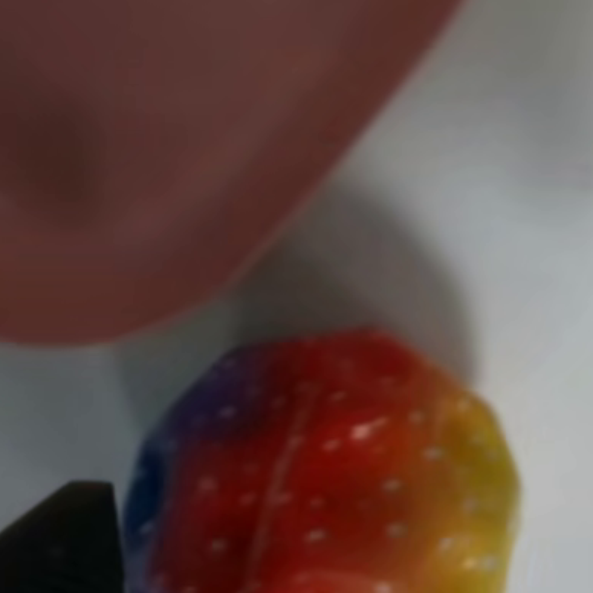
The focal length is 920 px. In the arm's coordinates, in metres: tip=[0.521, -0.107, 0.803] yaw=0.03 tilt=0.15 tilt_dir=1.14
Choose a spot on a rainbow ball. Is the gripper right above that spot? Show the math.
Rainbow ball: pixel (320, 509)
Spot straight below the gripper: (430, 515)
Gap right in the image ≈ -0.015 m
Gap up in the image ≈ 0.002 m
Image right, in the arm's axes = (cos(yaw), sin(yaw)) = (cos(0.03), sin(0.03)) = (1.000, 0.030)
Image up, in the arm's axes = (-sin(yaw), cos(yaw)) = (-0.030, 1.000)
Move = gap right · image right + gap up · image up = -0.015 · (1.000, 0.030) + 0.002 · (-0.030, 1.000) = (-0.015, 0.002) m
New position = tip + move = (0.521, -0.107) + (-0.015, 0.002) = (0.506, -0.105) m
Distance to move = √((-0.015)² + 0.002²) = 0.015 m
Lined up (within 0.02 m)? 0.015 < 0.02, so yes
